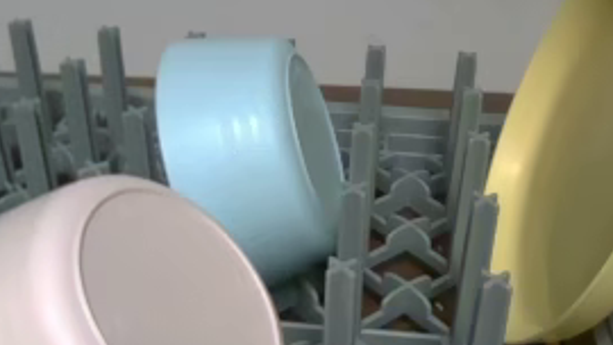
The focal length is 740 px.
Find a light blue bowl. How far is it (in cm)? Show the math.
Pixel: (248, 135)
Edges: (222, 40), (282, 280)
Apparent size = √((282 - 222)² + (280 - 40)²) = 247 px
True size ≈ 10.4 cm
Depth = focal length × true size / apparent size = 740 × 10.4 / 247 = 31.2 cm
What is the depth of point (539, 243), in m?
0.34
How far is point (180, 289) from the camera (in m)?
0.23
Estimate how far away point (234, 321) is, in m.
0.24
